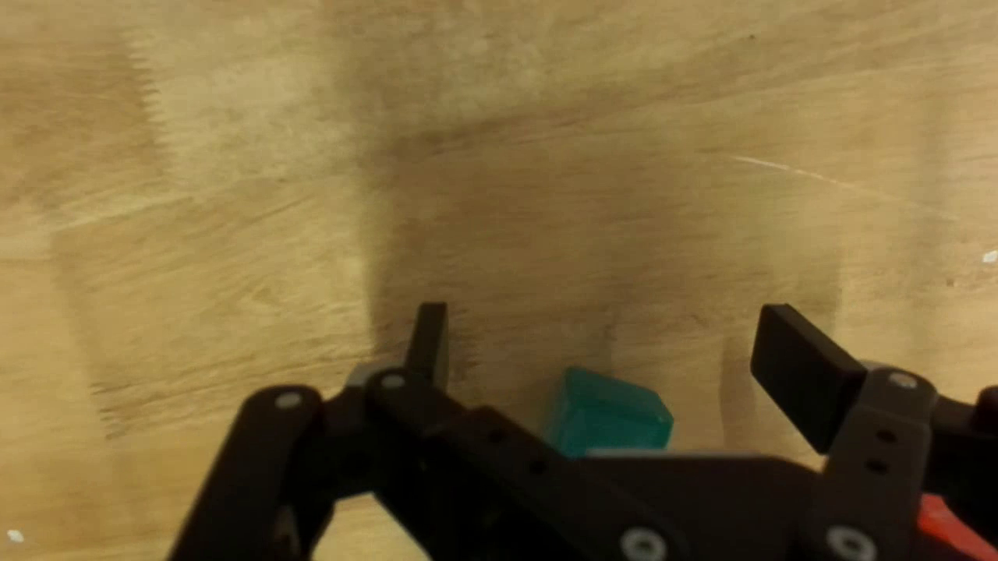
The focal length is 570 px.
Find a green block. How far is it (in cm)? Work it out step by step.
Location: (611, 414)
Edge pixels: (554, 405), (667, 441)
Apparent span = √((667 − 554)² + (441 − 405)²) = 119 px
Real span ≈ 3.8 cm
Distance = focal length × real span ÷ apparent span = 570 × 3.8 ÷ 119 = 18.2 cm
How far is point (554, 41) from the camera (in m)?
0.183
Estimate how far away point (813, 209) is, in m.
0.190
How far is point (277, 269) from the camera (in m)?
0.196
